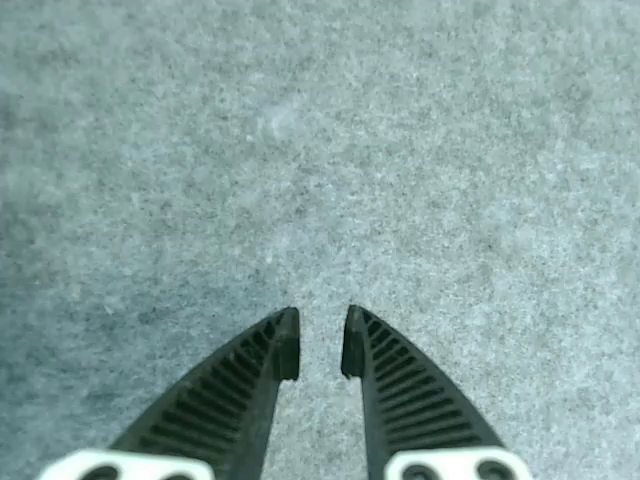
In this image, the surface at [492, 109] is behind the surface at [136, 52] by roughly 4.5 cm.
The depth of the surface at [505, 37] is 21.4 cm.
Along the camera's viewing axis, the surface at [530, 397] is 18.4 cm out.
